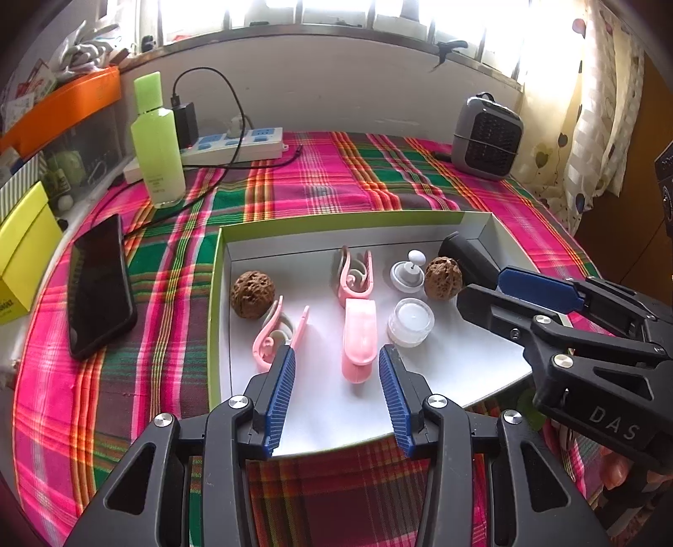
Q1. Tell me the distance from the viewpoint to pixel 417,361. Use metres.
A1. That's 0.152 metres.

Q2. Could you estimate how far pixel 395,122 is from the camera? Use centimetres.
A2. 48.1 centimetres.

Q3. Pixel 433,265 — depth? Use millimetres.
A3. Its depth is about 169 millimetres.

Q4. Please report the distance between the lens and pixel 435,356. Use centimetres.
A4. 15.5 centimetres or so.

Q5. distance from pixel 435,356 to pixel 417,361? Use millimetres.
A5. Looks like 14 millimetres.

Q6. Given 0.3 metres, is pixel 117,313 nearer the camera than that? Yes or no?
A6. Yes

